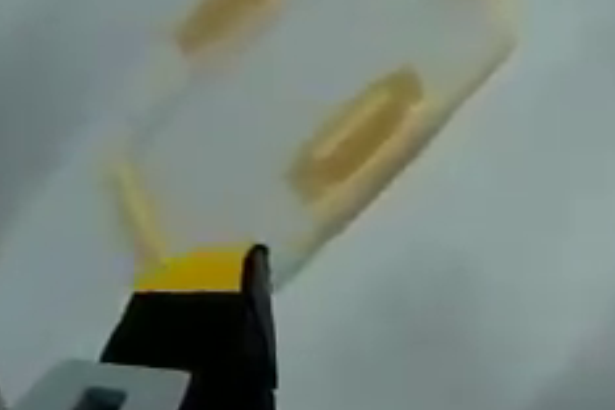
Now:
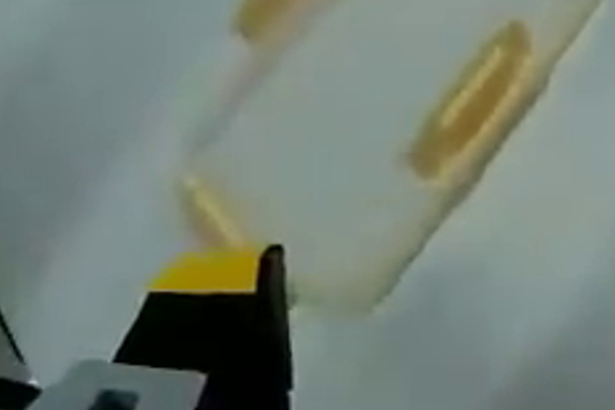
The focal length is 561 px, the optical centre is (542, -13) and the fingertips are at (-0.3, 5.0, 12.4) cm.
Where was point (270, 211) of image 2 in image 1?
[183, 210]
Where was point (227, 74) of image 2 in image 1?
[167, 81]
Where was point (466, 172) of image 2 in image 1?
[352, 199]
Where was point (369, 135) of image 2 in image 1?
[265, 154]
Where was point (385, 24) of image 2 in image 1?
[308, 54]
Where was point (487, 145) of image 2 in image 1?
[378, 176]
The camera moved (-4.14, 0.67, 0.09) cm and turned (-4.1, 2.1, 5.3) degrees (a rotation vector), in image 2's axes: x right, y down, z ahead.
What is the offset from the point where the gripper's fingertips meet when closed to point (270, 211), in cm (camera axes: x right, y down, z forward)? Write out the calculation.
Same point in image 1: (183, 210)
Lens distortion: too large to triangulate
Estimated depth ≈ 18.0 cm
Right of the camera ≈ -10.2 cm
Down from the camera ≈ 8.4 cm
From the fingertips = (right, down, depth) - fingertips = (-10.2, 8.4, 18.0) - (-0.3, 5.0, 12.4) = (-9.9, 3.4, 5.6) cm
Between the fingers? no
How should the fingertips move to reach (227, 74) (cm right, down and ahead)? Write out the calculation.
Same point in image 1: (167, 81)
Lens distortion: too large to triangulate
Estimated depth ≈ 22.0 cm
Right of the camera ≈ -14.1 cm
Down from the camera ≈ 3.9 cm
From the fingertips = (right, down, depth) - fingertips = (-14.1, 3.9, 22.0) - (-0.3, 5.0, 12.4) = (-13.8, -1.1, 9.6) cm
Between the fingers? no
